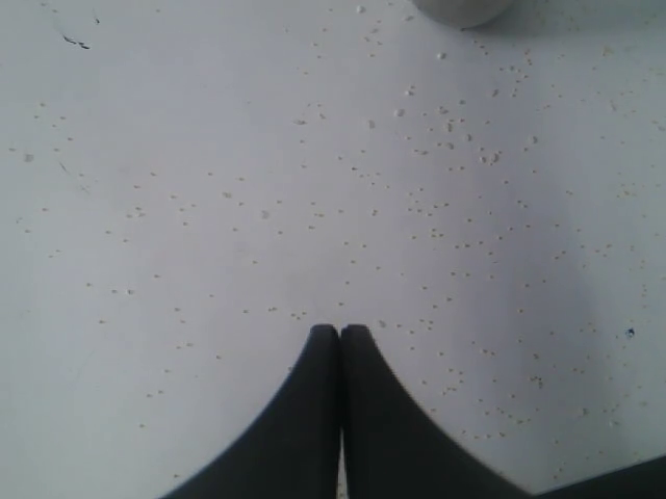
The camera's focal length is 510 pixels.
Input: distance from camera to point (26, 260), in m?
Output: About 0.271 m.
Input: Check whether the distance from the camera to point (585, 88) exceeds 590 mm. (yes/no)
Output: no
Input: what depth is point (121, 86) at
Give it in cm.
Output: 28.6 cm or so.
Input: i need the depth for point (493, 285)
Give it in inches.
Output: The camera is 12.0 in from point (493, 285).
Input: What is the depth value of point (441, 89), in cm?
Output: It's 31.1 cm away.
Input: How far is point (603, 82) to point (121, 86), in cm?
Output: Approximately 28.9 cm.
